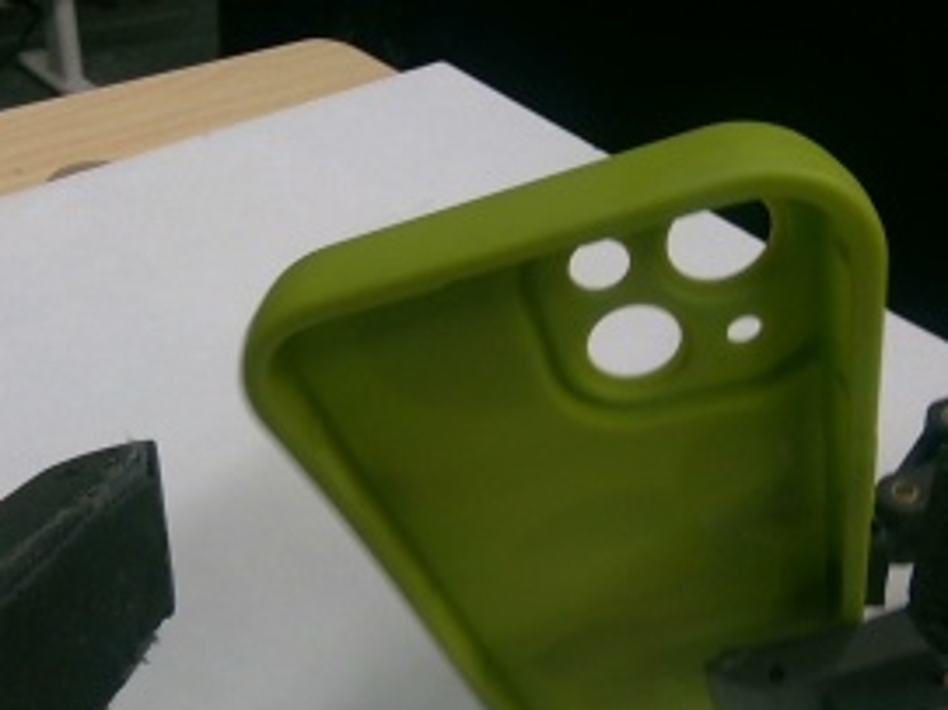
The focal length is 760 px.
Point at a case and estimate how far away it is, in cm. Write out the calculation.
Position in the image: (603, 473)
Edges: (376, 558), (877, 400)
Span in the image = √((877 − 376)² + (558 − 400)²) = 525 px
Real span ≈ 7.5 cm
Depth = focal length × real span ÷ span in the image = 760 × 7.5 ÷ 525 = 10.9 cm
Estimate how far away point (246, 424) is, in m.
0.263
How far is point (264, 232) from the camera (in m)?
0.339
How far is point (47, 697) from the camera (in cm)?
6.6
